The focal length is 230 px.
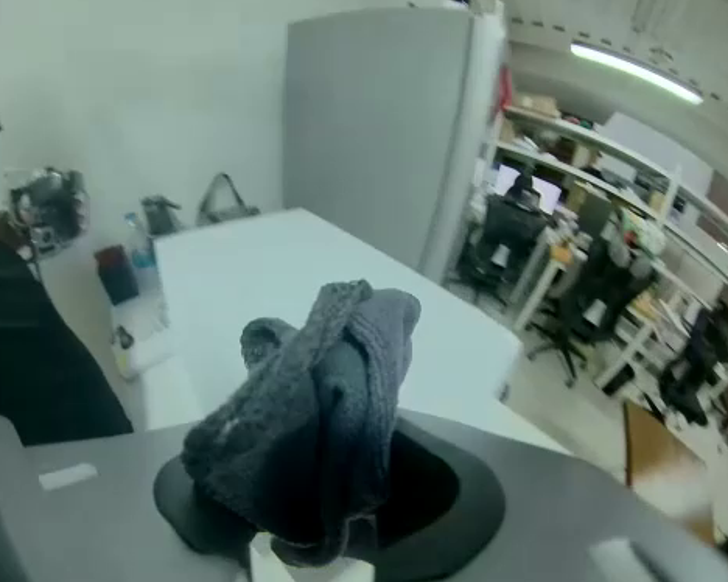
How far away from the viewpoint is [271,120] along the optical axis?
2.191 ft

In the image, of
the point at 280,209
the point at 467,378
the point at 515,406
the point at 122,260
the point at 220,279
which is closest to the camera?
the point at 467,378

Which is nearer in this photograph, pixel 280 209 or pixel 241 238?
pixel 241 238

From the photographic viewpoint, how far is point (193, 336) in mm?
174

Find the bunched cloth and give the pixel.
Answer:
[315,408]

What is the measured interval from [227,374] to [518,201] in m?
2.12

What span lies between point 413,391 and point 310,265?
199 mm

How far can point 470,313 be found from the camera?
268mm

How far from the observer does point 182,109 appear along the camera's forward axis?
452 mm

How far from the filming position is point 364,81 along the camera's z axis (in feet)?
1.55

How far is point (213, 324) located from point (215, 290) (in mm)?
55

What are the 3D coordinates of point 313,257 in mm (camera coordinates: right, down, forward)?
(-69, -46, 317)

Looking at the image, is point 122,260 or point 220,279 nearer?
point 220,279

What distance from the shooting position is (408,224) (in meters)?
0.60

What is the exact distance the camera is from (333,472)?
6.7 centimetres

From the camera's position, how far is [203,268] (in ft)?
0.84

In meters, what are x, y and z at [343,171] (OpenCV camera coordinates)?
(-0.054, -0.339, 0.627)

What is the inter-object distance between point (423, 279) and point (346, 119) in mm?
510
